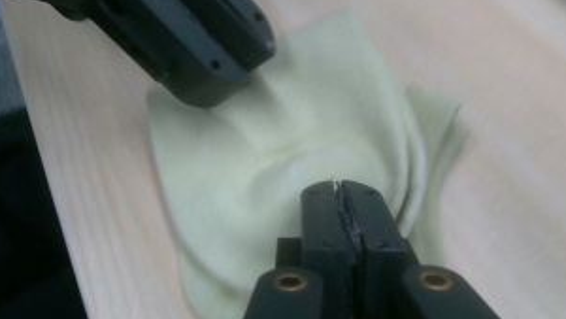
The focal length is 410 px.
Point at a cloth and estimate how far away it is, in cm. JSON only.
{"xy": [297, 150], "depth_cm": 13.6}
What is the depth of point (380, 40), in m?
0.167
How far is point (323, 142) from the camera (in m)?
0.137
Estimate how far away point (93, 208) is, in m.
0.137
